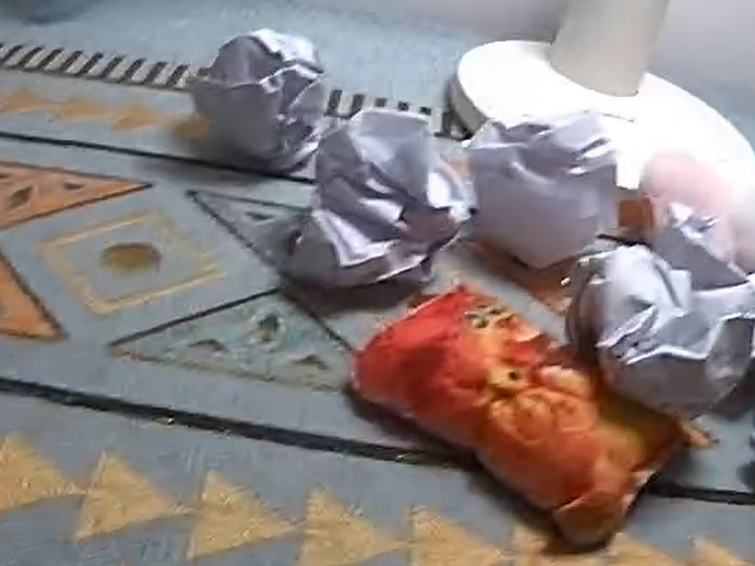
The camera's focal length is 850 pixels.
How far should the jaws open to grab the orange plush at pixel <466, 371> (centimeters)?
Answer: About 4.0 centimeters.
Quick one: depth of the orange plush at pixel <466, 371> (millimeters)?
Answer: It's 222 millimeters away.
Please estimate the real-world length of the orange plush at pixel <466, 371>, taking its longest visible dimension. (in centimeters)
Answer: It's about 7.9 centimeters long.
